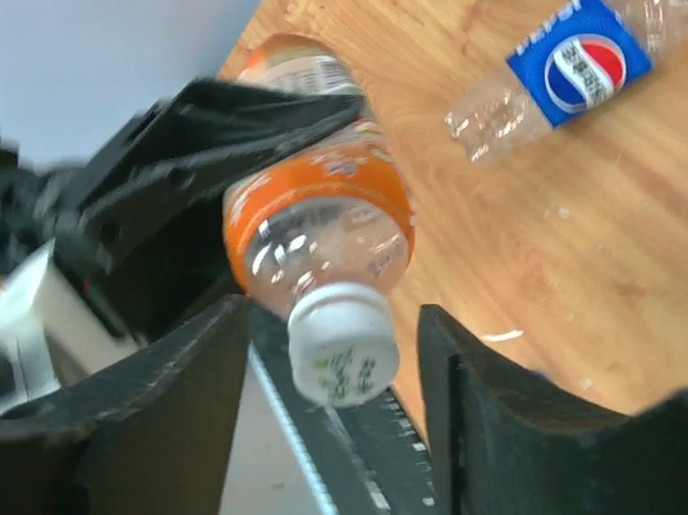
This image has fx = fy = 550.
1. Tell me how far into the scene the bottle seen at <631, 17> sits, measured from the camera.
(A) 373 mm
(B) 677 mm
(A) 373 mm
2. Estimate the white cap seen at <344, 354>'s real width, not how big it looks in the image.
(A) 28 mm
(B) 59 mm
(A) 28 mm
